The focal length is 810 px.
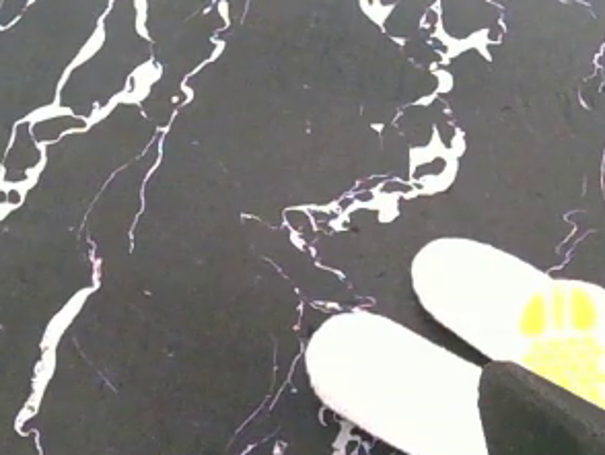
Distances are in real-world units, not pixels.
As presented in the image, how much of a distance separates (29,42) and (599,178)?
0.206 metres

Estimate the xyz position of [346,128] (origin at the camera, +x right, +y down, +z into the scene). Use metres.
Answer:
(0.014, -0.032, 0.267)

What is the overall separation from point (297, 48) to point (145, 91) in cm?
5.5

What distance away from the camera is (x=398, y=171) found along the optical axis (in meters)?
0.256

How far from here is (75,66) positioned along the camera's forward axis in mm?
292

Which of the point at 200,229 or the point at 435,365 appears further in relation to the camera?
the point at 200,229

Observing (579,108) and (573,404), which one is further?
(579,108)

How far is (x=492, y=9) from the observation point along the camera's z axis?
29.1 cm

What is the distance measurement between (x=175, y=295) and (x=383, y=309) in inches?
2.40

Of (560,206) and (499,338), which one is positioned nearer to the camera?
(499,338)

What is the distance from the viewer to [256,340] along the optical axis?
0.746ft

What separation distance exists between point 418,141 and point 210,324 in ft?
0.292

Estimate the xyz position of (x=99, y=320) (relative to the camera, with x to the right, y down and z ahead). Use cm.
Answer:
(-6.0, 2.7, 23.5)

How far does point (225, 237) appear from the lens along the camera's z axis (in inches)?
9.73

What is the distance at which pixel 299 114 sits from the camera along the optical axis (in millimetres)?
272

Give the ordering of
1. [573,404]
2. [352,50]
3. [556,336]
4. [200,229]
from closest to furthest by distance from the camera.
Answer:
[573,404], [556,336], [200,229], [352,50]

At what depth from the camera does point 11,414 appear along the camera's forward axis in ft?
0.722

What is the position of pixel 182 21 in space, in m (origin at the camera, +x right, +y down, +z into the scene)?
(-0.045, -0.076, 0.300)

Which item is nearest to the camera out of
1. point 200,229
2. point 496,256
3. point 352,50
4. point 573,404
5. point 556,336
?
point 573,404

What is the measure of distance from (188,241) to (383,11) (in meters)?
0.113

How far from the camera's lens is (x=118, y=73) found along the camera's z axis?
11.37 inches

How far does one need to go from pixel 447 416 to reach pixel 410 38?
140 millimetres

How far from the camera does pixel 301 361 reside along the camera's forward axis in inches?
8.79
